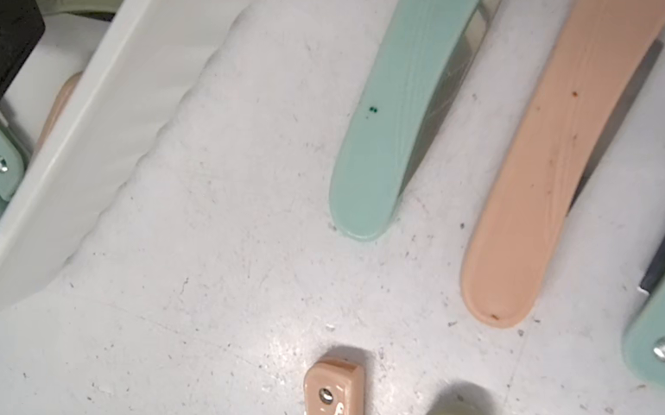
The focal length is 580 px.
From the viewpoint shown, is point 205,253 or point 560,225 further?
point 205,253

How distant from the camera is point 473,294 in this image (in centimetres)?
16.8

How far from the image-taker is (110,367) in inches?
10.06

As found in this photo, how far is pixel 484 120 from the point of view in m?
0.170

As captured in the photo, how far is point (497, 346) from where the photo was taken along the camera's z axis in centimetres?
17.8

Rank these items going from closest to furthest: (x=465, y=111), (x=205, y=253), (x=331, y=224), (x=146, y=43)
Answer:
(x=146, y=43) → (x=465, y=111) → (x=331, y=224) → (x=205, y=253)

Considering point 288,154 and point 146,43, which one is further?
point 288,154

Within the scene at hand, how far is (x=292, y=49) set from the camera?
0.626 ft

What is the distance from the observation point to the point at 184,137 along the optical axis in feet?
0.703

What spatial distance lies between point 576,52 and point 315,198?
0.086 metres

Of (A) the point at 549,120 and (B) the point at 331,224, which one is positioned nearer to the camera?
(A) the point at 549,120

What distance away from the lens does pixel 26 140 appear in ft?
0.808

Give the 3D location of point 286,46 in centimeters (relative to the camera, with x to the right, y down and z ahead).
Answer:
(-1.5, -4.6, 19.1)

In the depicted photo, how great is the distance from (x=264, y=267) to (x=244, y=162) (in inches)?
1.40

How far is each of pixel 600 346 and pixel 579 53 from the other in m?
0.075

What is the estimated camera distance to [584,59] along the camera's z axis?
0.488ft

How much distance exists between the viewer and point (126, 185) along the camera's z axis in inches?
9.09

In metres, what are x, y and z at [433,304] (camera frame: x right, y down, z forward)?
(0.031, 0.029, 0.185)

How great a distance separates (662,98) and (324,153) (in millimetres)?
93

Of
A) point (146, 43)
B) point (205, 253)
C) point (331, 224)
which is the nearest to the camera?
point (146, 43)

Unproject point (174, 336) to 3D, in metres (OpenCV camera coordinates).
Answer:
(-0.067, 0.051, 0.235)

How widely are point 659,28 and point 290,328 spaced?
0.450 ft

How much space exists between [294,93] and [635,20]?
96 mm
